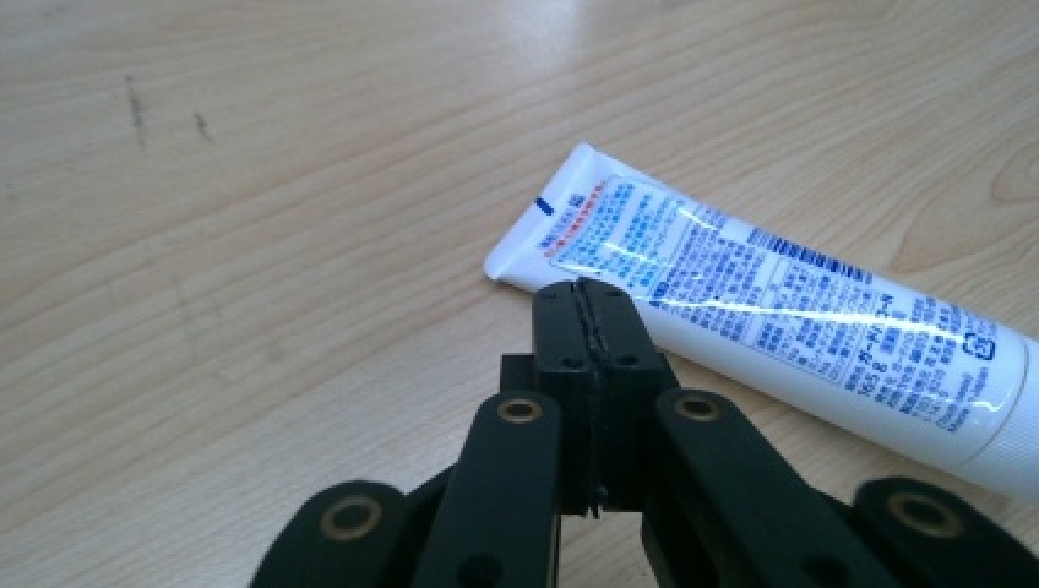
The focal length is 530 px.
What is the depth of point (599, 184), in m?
0.176
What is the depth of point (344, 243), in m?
0.175
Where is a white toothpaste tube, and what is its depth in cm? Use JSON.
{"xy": [885, 361], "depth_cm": 13.0}
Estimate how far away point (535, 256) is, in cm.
16.0
